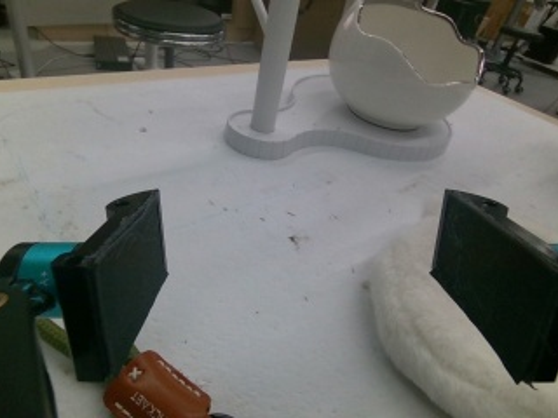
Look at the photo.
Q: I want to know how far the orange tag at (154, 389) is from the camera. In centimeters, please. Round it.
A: 13
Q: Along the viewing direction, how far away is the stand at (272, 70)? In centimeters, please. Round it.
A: 28
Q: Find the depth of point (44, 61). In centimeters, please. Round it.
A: 188
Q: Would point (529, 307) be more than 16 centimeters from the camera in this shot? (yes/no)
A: No
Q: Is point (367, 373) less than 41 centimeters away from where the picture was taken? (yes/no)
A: Yes
